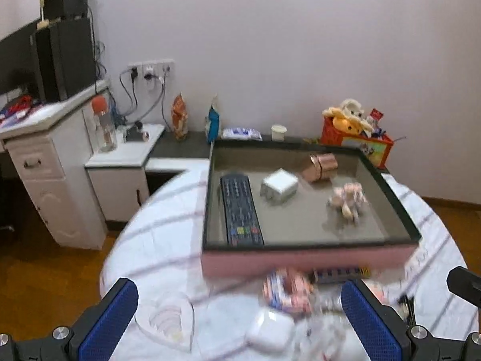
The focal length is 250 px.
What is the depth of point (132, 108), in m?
1.16
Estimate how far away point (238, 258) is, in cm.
25.4
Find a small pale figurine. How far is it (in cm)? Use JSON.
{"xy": [348, 197], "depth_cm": 32.4}
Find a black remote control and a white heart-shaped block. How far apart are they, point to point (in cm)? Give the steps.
Black remote control: pixel (242, 222), depth ≈ 32.3 cm
White heart-shaped block: pixel (166, 320), depth ≈ 23.1 cm
Offset across the image ≈ 12.6 cm
Depth offset = 32.3 - 23.1 = 9.2 cm
Straight-line distance = sqrt(offset across the image^2 + depth offset^2) = sqrt(12.6^2 + 9.2^2) = 15.6 cm
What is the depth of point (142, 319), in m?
0.23
